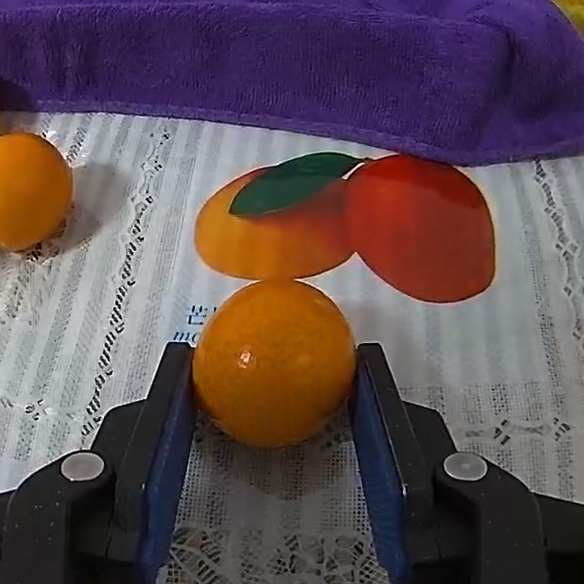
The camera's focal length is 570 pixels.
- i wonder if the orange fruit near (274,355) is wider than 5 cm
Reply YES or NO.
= NO
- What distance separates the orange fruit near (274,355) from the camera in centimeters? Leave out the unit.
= 10.0
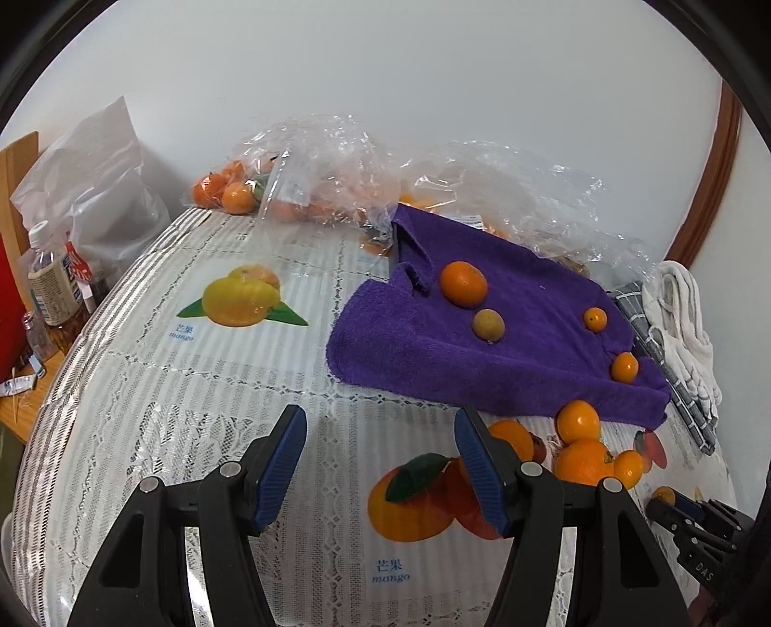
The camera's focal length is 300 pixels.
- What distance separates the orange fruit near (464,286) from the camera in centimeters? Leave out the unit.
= 22.7
